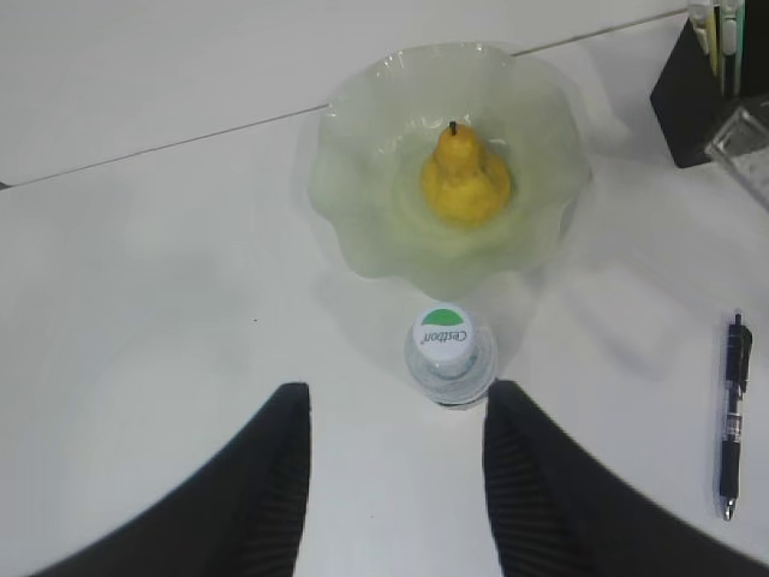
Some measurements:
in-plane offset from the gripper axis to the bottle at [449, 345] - Right: 1.2 in; down: 2.9 in.
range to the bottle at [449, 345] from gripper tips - 7.3 in.
